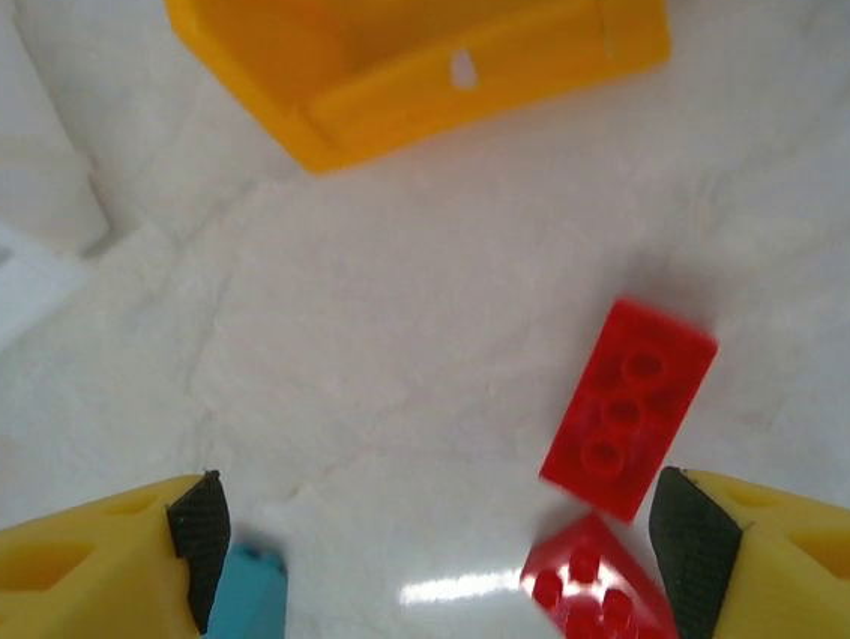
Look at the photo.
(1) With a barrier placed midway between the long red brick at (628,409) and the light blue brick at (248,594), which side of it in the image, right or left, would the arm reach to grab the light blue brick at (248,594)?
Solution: Left
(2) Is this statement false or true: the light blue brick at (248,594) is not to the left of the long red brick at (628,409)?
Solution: False
